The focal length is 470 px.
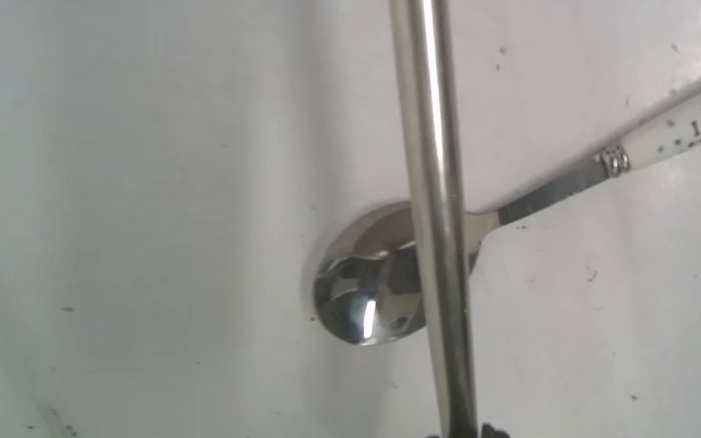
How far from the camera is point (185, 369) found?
17.9 cm

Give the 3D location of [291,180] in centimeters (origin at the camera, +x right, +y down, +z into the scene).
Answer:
(-1.5, -1.1, 14.7)

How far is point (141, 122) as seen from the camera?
0.15 metres

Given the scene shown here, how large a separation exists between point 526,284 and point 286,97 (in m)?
0.09

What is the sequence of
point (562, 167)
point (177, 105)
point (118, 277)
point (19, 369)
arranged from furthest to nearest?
point (19, 369) → point (118, 277) → point (177, 105) → point (562, 167)

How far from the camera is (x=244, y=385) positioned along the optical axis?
176 millimetres

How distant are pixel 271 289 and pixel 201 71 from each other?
0.212 ft

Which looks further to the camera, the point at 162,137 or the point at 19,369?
the point at 19,369

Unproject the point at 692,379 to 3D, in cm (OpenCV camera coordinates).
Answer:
(11.1, 5.0, 13.6)

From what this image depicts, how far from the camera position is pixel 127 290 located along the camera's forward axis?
0.569 ft

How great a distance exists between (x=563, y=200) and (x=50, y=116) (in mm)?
151

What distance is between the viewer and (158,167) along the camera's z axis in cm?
15.6

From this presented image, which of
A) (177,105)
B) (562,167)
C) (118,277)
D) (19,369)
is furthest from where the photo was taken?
(19,369)

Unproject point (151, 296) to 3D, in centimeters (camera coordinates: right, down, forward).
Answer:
(-6.1, 2.3, 17.2)

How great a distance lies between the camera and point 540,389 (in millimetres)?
150

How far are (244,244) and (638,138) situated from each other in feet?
0.40

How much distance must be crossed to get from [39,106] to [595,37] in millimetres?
158

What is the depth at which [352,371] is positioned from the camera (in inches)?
6.48

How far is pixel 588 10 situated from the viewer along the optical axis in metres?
0.11

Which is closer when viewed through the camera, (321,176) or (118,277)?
(321,176)

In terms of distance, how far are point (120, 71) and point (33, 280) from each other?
7.4cm

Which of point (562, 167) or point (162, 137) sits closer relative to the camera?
point (562, 167)

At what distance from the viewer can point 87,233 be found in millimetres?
169
